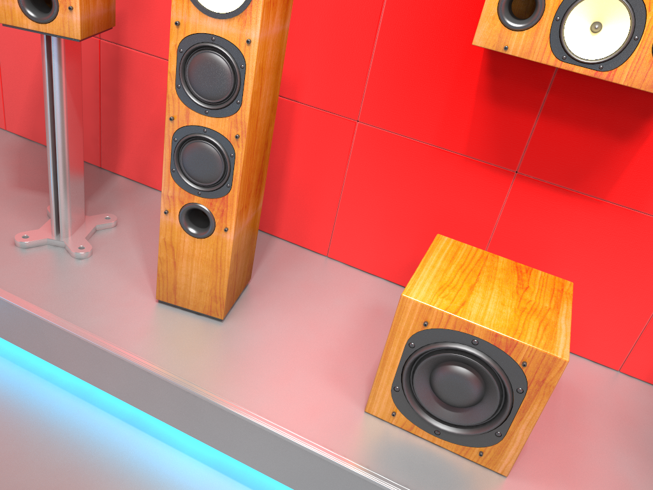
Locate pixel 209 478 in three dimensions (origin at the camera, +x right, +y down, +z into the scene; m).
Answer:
(-0.30, 0.59, 1.44)

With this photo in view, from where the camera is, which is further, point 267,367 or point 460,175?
point 460,175

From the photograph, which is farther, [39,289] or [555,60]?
[39,289]

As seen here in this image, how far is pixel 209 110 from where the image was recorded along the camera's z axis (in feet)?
4.27

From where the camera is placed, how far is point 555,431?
1.47 m

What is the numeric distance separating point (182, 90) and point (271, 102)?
0.24 metres

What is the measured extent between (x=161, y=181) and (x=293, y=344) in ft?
3.15

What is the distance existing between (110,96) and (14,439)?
1238 millimetres

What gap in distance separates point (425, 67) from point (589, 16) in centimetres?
48

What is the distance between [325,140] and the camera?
71.8 inches

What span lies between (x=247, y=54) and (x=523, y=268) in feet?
2.78

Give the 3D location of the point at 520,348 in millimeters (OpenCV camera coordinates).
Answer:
(397, 211, 1159)

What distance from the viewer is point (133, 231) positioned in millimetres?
1902

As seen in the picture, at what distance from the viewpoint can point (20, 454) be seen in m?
1.40

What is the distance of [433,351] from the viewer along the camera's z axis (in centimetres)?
125

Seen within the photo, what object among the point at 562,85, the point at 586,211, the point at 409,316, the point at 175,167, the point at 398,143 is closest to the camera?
the point at 409,316

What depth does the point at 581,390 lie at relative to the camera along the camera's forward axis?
163 centimetres

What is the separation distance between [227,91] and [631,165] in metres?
1.07

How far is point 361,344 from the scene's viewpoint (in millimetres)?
1620

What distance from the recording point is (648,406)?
163 centimetres

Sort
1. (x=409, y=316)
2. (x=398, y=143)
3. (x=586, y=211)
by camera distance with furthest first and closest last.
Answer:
1. (x=398, y=143)
2. (x=586, y=211)
3. (x=409, y=316)

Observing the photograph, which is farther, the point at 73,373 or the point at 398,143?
the point at 398,143

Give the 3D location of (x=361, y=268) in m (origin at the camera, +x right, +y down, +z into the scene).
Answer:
(0.12, 0.08, 1.96)
